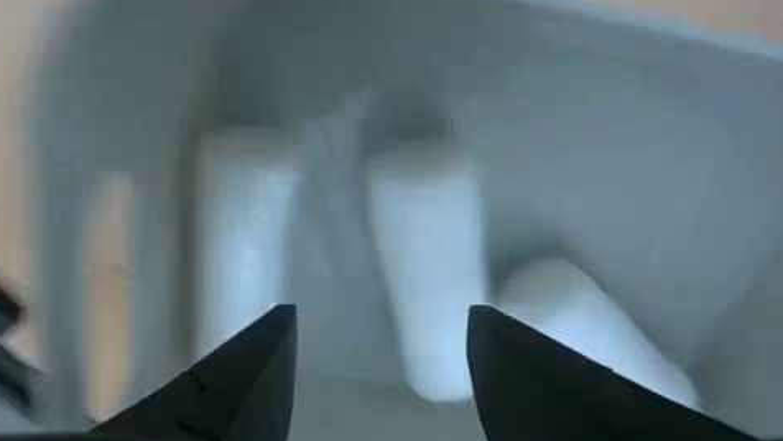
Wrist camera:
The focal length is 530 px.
A gripper closing on the white roll at pixel <423, 194> needs an opening of about 3.1 cm.
Measured along its longest side, the white roll at pixel <423, 194> is about 8.3 cm.
